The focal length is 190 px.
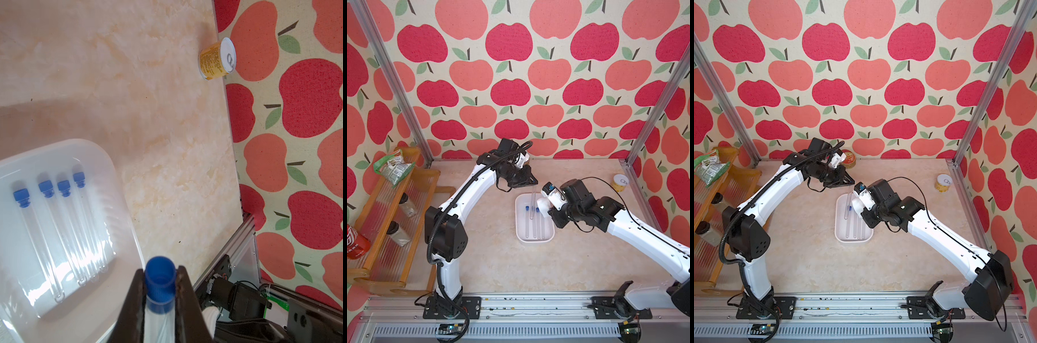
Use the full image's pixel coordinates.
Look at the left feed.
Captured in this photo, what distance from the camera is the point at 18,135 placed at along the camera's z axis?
0.746ft

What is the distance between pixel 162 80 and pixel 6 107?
282mm

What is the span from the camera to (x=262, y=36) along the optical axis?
21.92 inches

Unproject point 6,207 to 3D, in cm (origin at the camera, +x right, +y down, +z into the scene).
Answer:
(-20.4, 4.2, 21.9)

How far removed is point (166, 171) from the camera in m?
0.423

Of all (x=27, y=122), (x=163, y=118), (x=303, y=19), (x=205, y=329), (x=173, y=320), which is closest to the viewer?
(x=205, y=329)

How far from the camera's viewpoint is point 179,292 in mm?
79

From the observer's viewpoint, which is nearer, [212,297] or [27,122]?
[27,122]

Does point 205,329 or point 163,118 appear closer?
point 205,329

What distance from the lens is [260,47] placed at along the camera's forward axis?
567 millimetres

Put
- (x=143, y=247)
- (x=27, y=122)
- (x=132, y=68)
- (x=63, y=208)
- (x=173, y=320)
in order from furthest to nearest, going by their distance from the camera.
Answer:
(x=143, y=247), (x=132, y=68), (x=63, y=208), (x=27, y=122), (x=173, y=320)

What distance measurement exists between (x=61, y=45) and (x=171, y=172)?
0.292 m

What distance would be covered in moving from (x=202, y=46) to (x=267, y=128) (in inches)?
12.19

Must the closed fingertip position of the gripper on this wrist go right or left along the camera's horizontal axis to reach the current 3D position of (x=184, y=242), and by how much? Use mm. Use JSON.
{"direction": "right", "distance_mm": 37}

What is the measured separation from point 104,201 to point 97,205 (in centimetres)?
1.4

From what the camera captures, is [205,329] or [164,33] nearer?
[205,329]

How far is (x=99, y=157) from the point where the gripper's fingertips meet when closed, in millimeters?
189

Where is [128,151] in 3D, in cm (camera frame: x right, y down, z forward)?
(-8.1, -3.5, 34.9)

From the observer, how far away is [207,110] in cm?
52.7

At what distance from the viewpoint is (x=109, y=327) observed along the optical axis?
0.268 m

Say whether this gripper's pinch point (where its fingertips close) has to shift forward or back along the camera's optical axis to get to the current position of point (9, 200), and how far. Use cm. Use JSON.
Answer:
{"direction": "forward", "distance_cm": 12.5}

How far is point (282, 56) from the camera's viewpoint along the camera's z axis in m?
0.544

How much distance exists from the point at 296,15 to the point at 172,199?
1.719ft

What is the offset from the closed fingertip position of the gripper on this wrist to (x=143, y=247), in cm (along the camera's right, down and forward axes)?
(-4.9, 9.3, 28.7)

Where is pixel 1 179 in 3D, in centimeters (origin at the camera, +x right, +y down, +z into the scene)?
(-20.6, 0.8, 21.4)

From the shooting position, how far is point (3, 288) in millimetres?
221

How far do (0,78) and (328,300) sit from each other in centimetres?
100.6
